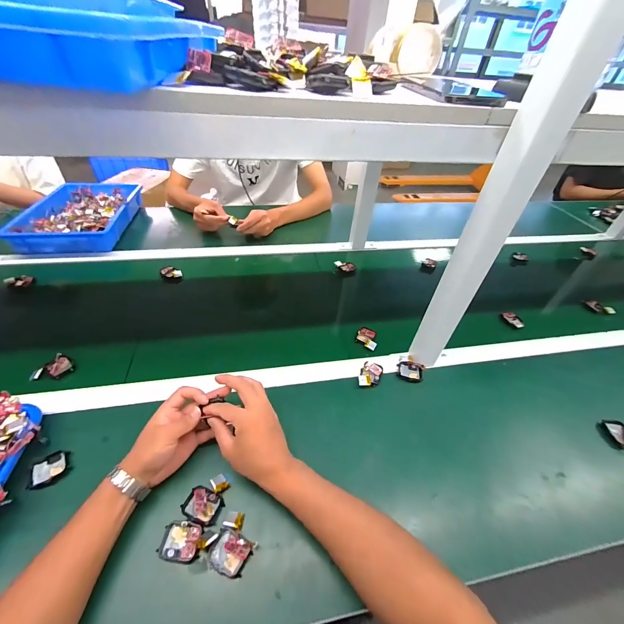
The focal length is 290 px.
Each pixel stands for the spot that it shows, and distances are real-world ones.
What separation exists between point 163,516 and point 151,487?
37mm

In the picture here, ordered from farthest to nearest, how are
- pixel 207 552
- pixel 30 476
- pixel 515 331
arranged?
1. pixel 515 331
2. pixel 30 476
3. pixel 207 552

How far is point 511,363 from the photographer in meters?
0.583

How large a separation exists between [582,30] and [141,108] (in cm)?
38.7

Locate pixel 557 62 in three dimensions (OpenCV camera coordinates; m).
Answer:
(0.230, -0.233, 0.274)

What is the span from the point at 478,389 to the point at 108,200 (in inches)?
45.09

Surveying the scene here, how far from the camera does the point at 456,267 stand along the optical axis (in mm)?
434

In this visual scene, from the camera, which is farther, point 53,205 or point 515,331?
point 53,205

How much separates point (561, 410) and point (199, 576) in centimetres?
60.9

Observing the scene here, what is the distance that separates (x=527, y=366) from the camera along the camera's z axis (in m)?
0.591

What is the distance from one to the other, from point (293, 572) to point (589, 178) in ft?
5.847

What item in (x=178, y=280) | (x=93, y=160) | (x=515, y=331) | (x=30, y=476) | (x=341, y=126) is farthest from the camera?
(x=93, y=160)

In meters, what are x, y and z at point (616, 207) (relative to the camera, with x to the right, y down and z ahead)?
(1.127, -0.385, 1.083)

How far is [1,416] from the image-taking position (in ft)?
1.351

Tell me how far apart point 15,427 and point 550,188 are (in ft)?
7.001

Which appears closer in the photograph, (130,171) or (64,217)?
(64,217)

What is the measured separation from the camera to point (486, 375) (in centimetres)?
56.7

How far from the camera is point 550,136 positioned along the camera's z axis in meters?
0.306

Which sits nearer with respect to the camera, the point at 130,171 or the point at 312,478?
the point at 312,478

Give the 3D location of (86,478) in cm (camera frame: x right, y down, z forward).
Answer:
(-32.2, 23.8, 41.9)

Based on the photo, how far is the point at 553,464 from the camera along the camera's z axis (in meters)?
0.452

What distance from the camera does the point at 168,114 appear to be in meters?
0.266

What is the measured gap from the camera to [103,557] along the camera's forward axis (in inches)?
12.68
